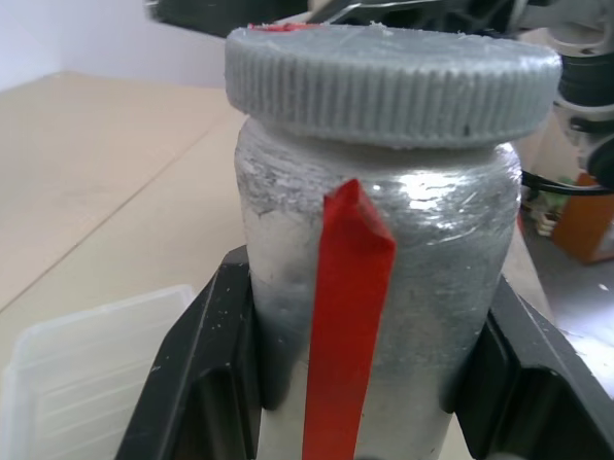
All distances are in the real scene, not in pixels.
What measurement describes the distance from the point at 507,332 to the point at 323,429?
0.112 ft

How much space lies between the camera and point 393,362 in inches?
2.45

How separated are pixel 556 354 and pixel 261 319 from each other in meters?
0.047

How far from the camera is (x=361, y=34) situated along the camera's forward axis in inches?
2.54

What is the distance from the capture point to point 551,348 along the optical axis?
0.204 ft

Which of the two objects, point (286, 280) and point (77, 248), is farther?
point (77, 248)

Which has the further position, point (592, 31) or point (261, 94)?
point (592, 31)

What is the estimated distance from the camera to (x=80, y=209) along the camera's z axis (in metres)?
0.381

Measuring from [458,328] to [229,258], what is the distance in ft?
0.142

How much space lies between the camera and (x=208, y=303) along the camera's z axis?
0.069 meters

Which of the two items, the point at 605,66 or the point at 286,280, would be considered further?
the point at 605,66

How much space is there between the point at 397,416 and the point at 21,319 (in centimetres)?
29.1

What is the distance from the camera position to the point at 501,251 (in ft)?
0.202

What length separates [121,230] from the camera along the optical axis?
361mm

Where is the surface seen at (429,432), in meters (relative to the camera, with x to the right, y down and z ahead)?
(0.023, 0.038, 0.076)

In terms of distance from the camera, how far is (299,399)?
7.1cm

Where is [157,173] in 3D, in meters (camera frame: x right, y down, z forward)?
(-0.166, -0.063, 0.449)

